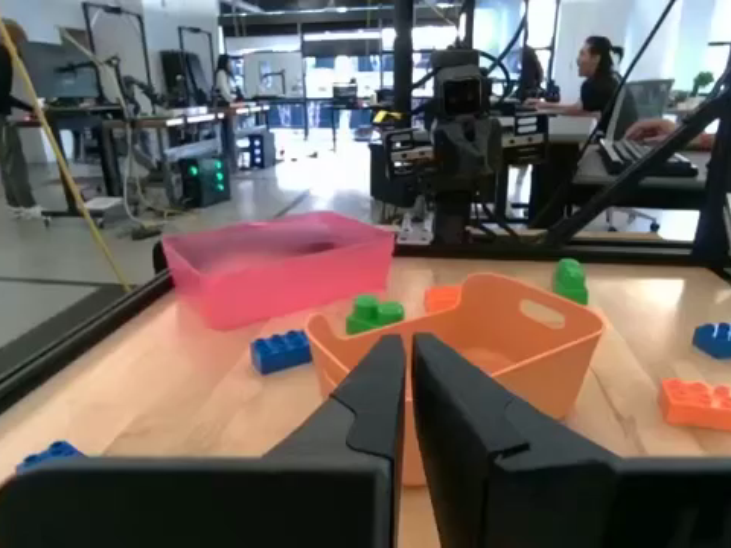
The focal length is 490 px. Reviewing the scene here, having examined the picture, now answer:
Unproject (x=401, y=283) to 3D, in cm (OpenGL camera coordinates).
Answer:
(4.7, -1.3, -65.1)

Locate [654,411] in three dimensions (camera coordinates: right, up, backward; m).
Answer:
(0.228, -0.109, -0.387)

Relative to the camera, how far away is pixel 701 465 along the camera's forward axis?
0.035m

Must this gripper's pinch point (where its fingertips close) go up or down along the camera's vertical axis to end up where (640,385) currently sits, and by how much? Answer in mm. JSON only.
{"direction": "down", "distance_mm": 76}

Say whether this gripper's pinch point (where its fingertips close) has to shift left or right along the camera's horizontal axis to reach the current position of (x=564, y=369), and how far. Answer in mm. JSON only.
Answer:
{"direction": "right", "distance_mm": 126}

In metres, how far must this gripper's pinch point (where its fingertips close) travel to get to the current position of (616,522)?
0.074

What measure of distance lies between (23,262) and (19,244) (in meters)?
0.489

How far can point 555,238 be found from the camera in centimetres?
73.4

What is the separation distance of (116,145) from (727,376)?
5.035 m

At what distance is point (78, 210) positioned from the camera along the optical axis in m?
4.265

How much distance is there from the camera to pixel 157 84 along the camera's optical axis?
4.552m

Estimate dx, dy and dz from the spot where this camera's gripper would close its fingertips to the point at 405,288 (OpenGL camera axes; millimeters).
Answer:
(42, 2, -525)

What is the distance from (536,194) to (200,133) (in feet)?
15.511

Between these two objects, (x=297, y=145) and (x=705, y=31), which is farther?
(x=297, y=145)

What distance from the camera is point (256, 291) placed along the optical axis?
53.5 centimetres

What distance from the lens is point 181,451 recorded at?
0.350 meters

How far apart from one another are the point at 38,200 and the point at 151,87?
1.433 meters

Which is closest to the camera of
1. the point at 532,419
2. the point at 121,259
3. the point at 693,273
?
the point at 532,419

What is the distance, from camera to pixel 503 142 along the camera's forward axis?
56.6 centimetres

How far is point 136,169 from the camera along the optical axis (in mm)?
4691

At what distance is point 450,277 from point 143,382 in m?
0.398

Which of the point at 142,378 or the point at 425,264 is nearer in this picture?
the point at 142,378

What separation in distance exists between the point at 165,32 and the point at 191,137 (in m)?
0.996

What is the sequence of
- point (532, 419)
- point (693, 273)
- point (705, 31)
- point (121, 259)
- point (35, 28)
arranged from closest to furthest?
1. point (532, 419)
2. point (693, 273)
3. point (121, 259)
4. point (705, 31)
5. point (35, 28)

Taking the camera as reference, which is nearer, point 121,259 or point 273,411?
point 273,411

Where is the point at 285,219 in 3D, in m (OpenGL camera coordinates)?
(-0.117, 0.079, -0.725)

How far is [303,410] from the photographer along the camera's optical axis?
0.394m
